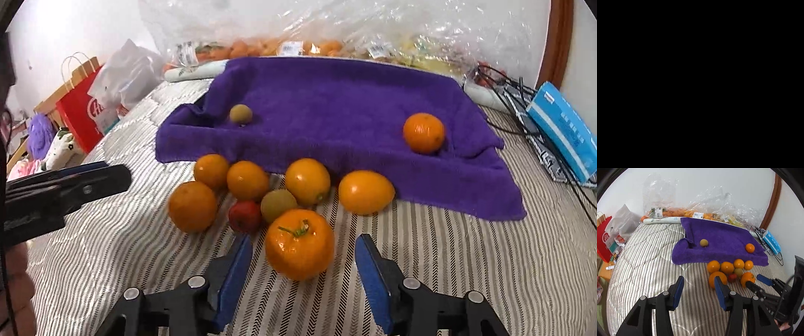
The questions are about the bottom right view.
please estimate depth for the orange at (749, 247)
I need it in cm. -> The depth is 26.9 centimeters.
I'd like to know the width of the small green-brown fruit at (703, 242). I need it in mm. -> The small green-brown fruit at (703, 242): about 28 millimeters.
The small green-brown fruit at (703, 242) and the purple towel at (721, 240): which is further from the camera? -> It's the purple towel.
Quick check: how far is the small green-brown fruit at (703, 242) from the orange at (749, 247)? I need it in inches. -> Somewhere around 7.4 inches.
